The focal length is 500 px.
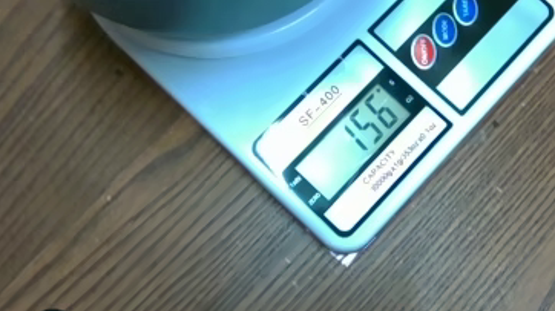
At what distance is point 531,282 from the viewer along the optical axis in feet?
0.657

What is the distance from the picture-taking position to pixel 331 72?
21.5 cm

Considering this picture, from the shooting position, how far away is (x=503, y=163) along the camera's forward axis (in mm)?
215

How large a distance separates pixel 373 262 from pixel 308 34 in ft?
0.339

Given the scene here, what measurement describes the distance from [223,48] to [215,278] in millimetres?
98

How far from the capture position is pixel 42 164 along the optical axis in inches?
9.63

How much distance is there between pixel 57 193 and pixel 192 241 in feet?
0.226

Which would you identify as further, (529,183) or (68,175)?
(68,175)

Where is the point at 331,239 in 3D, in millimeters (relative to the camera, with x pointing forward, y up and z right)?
(202, -34, 23)

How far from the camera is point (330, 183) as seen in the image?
206mm

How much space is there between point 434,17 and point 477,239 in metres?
0.100

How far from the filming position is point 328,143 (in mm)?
210

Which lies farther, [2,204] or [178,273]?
[2,204]

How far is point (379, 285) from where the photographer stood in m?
0.209

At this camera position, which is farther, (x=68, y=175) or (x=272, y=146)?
(x=68, y=175)

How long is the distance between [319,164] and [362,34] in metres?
0.061

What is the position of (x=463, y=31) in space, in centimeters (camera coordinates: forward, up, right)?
(21.6, 5.5, 8.3)

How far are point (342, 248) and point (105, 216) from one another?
0.110 metres

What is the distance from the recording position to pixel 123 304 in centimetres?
22.1

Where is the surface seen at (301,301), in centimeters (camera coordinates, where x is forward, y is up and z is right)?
(21.1, -6.2, 1.0)

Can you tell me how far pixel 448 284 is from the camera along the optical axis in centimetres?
20.5
